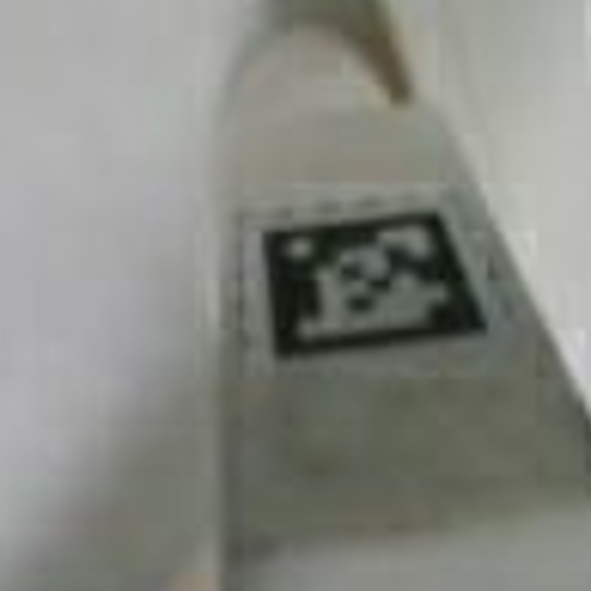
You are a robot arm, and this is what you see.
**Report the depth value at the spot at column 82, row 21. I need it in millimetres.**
151 mm

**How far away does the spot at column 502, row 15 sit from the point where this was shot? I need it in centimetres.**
13.1 cm

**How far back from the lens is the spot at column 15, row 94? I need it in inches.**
6.0 in

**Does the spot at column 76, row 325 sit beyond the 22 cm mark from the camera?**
No

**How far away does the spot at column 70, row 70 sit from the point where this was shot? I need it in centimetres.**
15.2 cm

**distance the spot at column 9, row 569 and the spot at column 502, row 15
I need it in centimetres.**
9.6 cm

